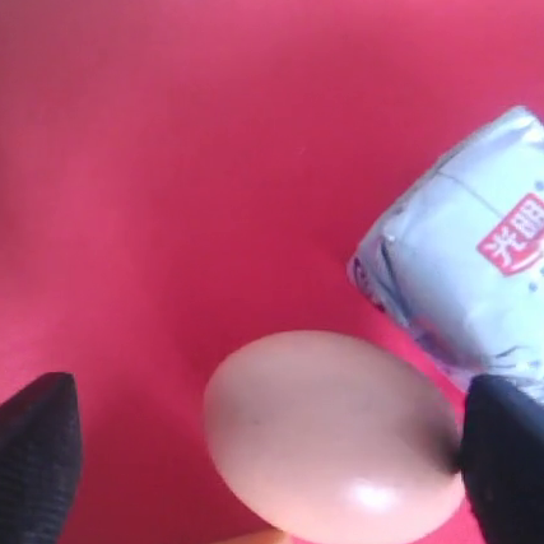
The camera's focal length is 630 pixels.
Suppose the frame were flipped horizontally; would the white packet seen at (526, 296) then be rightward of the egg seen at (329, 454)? No
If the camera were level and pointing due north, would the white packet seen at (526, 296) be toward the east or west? East
